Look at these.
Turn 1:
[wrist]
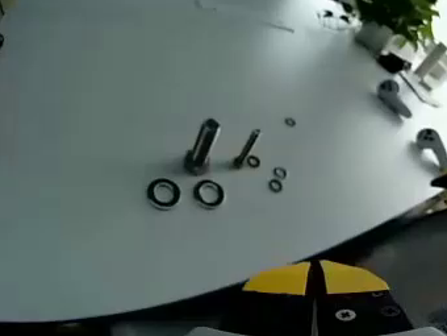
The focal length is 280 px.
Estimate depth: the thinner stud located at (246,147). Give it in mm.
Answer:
325 millimetres
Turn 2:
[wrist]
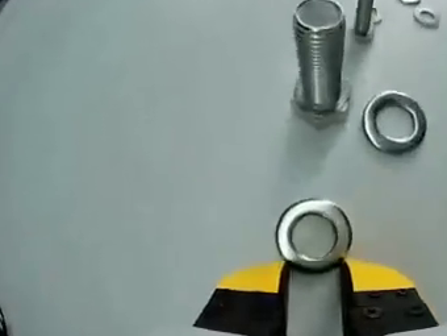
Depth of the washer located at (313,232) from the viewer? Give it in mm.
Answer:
129 millimetres
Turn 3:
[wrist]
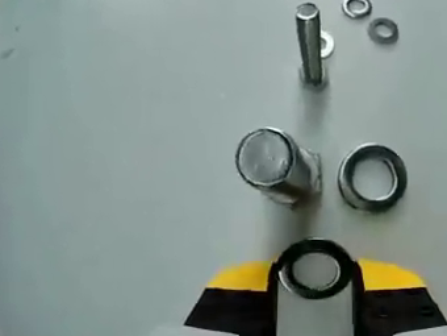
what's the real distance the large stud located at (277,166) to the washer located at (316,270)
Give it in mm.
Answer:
83 millimetres
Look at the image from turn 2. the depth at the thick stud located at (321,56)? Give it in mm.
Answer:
91 millimetres
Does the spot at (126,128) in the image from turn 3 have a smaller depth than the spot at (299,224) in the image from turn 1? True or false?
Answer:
true
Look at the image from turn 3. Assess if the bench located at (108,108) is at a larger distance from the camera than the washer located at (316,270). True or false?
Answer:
true
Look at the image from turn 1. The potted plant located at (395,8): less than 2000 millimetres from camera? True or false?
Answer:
true
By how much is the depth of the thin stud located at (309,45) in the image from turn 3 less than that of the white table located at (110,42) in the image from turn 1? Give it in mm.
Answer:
300 millimetres
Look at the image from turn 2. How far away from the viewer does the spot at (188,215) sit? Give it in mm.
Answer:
155 millimetres
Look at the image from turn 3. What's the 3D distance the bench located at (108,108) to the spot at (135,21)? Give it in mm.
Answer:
75 millimetres
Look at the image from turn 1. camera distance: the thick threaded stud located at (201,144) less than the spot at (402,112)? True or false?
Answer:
true
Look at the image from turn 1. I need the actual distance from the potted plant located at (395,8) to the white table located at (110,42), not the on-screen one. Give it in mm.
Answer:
953 millimetres
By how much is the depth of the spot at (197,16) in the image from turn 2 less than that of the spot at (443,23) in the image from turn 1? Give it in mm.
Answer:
1567 millimetres
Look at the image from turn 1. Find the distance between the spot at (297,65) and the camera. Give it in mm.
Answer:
577 millimetres
